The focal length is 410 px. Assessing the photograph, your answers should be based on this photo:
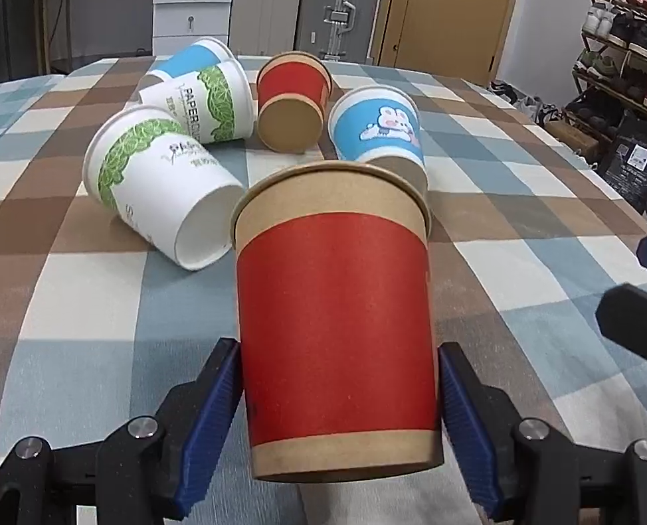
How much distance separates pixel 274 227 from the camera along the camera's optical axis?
116 millimetres

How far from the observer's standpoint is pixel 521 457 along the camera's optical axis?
0.07 m

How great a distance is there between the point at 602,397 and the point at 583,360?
1.22 inches

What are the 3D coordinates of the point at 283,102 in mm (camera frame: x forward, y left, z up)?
(337, 36, 139)

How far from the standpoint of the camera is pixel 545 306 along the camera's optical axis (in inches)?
10.05

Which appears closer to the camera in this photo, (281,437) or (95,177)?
(281,437)

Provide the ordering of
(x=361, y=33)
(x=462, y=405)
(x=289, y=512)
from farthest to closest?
(x=361, y=33) → (x=289, y=512) → (x=462, y=405)

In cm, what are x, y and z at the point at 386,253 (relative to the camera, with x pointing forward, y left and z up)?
(11.0, -1.7, 0.3)

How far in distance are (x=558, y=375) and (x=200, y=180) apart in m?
0.23

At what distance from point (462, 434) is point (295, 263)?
62 mm

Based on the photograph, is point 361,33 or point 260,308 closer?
point 260,308

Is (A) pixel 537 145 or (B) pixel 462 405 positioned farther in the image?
(A) pixel 537 145

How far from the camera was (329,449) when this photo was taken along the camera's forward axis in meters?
0.09

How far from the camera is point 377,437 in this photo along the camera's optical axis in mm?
90

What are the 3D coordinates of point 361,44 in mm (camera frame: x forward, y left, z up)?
(1935, -190, 1148)

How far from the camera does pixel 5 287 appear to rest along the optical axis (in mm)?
204

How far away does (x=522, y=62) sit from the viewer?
2901mm

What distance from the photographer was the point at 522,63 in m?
2.90

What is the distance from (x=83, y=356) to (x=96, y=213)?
0.435ft

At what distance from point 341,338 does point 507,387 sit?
5.76 inches

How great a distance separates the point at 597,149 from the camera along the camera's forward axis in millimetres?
1851

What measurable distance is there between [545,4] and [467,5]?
2.186 ft

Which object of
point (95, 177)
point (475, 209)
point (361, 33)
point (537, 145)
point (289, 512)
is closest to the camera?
point (289, 512)
